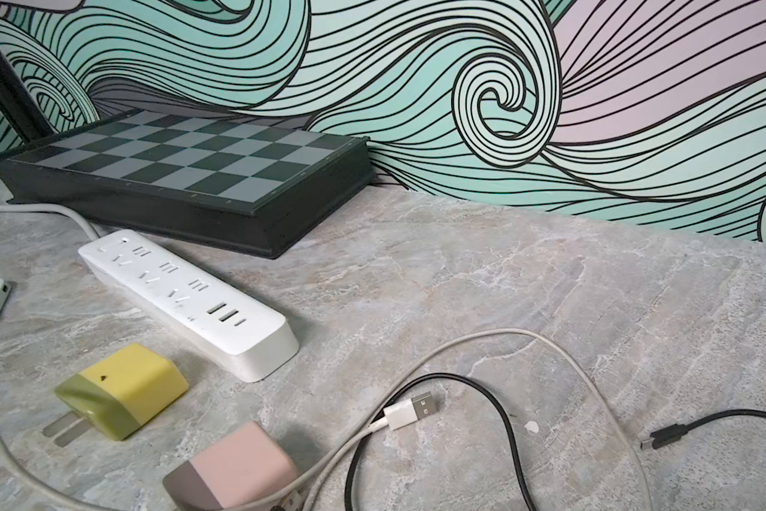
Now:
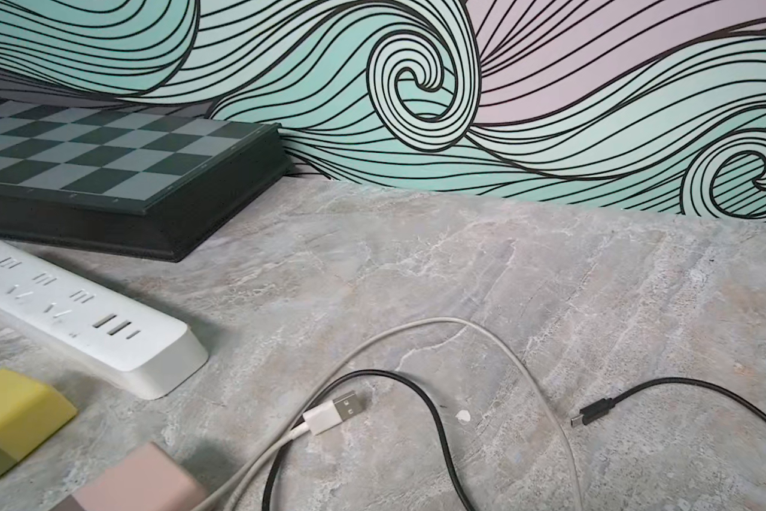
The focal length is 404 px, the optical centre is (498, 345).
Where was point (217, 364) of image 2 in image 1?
[306, 355]
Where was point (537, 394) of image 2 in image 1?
[606, 413]
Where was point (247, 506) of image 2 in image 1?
[330, 490]
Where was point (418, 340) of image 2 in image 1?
[489, 349]
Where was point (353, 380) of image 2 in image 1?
[428, 381]
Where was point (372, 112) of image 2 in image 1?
[453, 129]
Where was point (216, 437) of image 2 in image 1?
[304, 422]
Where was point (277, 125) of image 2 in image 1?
[366, 138]
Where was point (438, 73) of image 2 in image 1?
[520, 94]
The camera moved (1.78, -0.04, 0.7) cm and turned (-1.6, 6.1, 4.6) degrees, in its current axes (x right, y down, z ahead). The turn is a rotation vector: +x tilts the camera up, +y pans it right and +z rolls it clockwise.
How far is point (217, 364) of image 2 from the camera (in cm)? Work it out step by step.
Match in image 1: (306, 355)
Lens distortion: small
Corrected for the turn = (306, 355) rotated by (1.6, -6.1, -4.6) degrees = (252, 362)
Disparity in x = 252 - 217 = 35 px
Pixels from centre = 252 - 498 = -246 px
Depth = (focal length × move right - pixels from centre × move ahead) / disparity = (404 × 1.78 - (-246) × 0.7) / 35 = (719.12 - (-172.2)) / 35 = 891.32 / 35 = 25.5 cm
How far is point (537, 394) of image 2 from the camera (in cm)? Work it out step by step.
Match in image 1: (606, 413)
Lens distortion: small
Corrected for the turn = (606, 413) rotated by (1.6, -6.1, -4.6) degrees = (565, 393)
Disparity in x = 565 - 537 = 28 px
Pixels from centre = 565 - 498 = 67 px
Depth = (focal length × move right - pixels from centre × move ahead) / disparity = (404 × 1.78 - 67 × 0.7) / 28 = (719.12 - 46.9) / 28 = 672.22 / 28 = 24.0 cm
